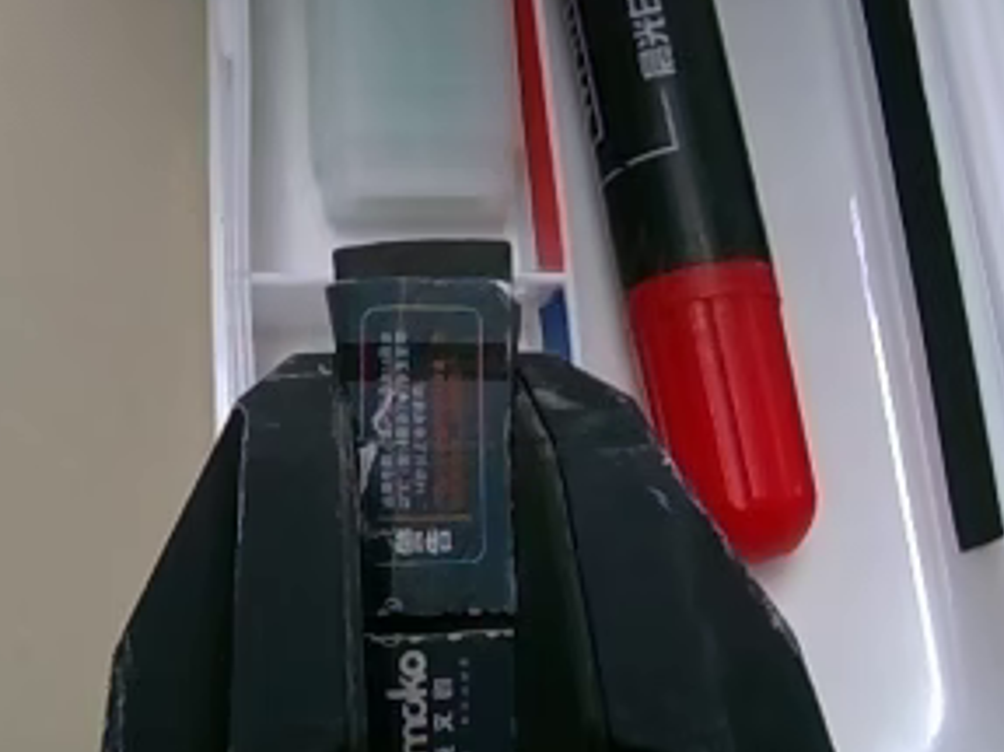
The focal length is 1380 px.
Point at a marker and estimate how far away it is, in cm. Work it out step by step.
Pixel: (690, 239)
Opposite edges: (585, 109), (728, 76)
Size in pixels = √((728 − 585)² + (109 − 76)²) = 147 px
Actual size ≈ 1.7 cm
Distance from the camera = focal length × actual size ÷ size in pixels = 1380 × 1.7 ÷ 147 = 16.0 cm
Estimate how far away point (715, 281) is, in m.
0.16
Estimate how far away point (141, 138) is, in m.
0.17
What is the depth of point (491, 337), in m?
0.11
